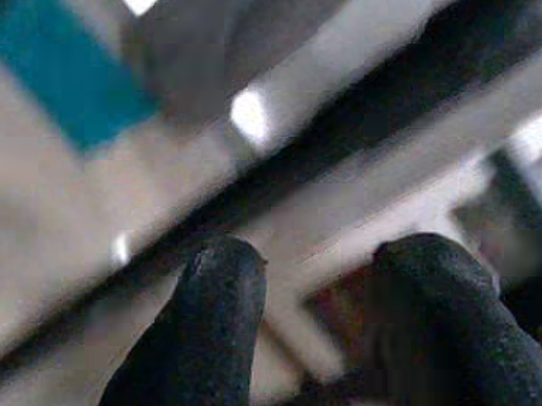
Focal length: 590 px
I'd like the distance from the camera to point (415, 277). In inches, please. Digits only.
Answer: 3.2
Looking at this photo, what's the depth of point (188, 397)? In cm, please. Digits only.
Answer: 6.2
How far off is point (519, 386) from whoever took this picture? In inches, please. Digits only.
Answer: 2.4
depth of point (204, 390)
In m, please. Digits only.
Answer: 0.064
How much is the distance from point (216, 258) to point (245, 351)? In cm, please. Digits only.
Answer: 1.9
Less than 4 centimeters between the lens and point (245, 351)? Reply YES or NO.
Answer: NO
